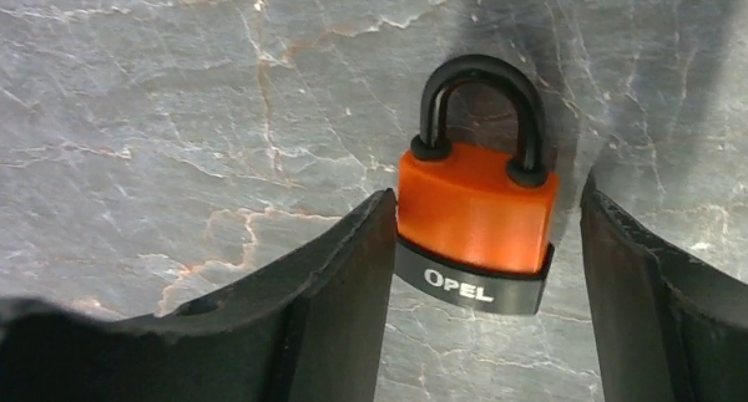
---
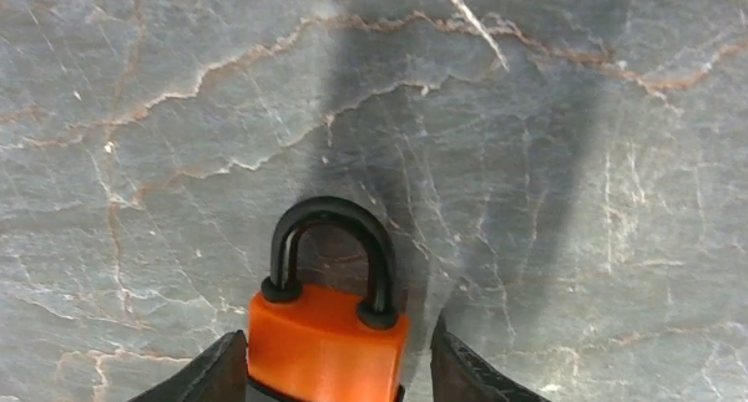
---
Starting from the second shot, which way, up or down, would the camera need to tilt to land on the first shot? Down.
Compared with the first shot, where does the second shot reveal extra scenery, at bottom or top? Top.
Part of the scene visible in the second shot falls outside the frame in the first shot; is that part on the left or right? Right.
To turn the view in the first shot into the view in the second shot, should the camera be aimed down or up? Up.
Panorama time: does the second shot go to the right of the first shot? Yes.
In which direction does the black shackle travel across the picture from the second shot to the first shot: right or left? Right.
